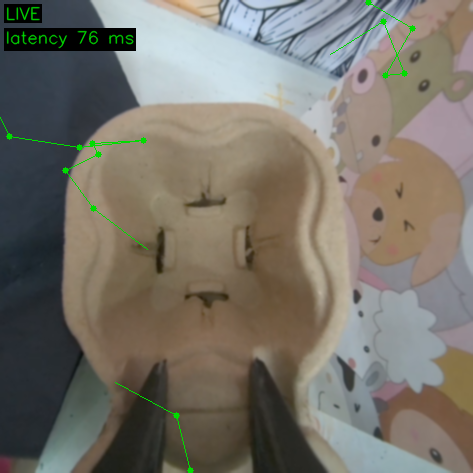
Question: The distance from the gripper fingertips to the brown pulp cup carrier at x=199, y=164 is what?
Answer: 8.0 cm

